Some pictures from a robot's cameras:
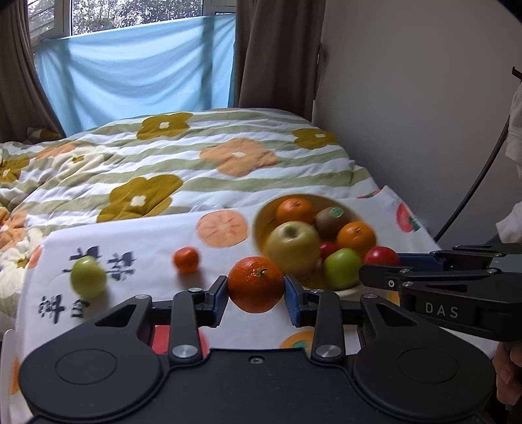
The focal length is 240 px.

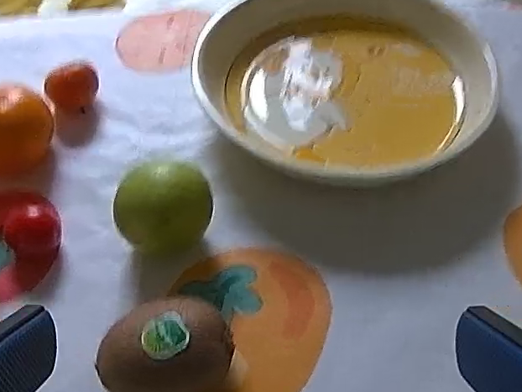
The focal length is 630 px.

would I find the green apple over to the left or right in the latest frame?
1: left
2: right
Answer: 1
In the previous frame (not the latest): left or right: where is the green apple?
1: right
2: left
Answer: 2
